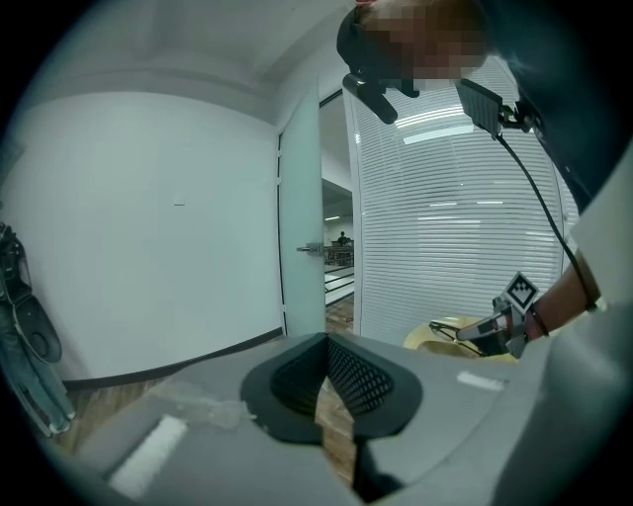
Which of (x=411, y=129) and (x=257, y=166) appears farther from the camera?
(x=257, y=166)

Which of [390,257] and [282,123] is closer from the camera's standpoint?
[390,257]

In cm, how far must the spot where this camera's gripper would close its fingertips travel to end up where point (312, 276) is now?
76.5

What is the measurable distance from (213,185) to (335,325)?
1962 mm

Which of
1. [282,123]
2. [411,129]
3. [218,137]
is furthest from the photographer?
[282,123]

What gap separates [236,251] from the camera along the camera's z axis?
1226 mm

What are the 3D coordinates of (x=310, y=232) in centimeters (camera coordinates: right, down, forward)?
(-4.9, -12.3, 84.9)

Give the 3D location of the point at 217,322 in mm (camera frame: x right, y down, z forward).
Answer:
(-875, 594, 1078)

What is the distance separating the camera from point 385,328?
0.809 m

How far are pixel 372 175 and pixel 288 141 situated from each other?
906 mm

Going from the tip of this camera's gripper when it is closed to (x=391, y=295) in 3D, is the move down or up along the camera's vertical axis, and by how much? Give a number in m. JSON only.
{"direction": "down", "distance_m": 0.185}

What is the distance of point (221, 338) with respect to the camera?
3.565ft

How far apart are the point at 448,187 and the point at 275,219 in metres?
1.425

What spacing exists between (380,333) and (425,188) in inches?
34.22

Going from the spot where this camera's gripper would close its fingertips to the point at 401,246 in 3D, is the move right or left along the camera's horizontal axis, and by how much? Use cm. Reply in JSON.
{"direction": "right", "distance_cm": 43.1}

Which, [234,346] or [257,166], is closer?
[234,346]

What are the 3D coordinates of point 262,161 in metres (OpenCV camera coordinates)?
(-0.576, -0.956, 1.343)

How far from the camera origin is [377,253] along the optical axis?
0.827 m

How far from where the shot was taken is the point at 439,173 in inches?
22.16

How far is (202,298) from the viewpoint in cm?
100.5

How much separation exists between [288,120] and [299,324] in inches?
79.90

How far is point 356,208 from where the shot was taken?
0.883m

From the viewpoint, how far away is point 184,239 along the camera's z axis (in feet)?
3.007

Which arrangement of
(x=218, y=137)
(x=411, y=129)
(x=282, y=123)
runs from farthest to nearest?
(x=282, y=123) → (x=218, y=137) → (x=411, y=129)

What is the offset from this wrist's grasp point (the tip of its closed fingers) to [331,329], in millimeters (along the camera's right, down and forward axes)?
(149, 844, 1545)

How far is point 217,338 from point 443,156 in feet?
6.621

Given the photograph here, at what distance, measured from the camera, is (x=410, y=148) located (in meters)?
0.631
